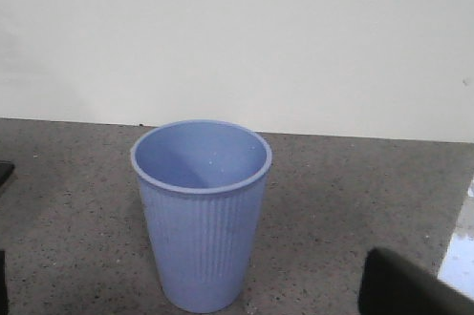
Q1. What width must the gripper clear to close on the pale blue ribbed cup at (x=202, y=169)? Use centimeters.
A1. roughly 6.8 centimeters

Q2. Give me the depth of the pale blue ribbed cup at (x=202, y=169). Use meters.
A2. roughly 0.318 meters

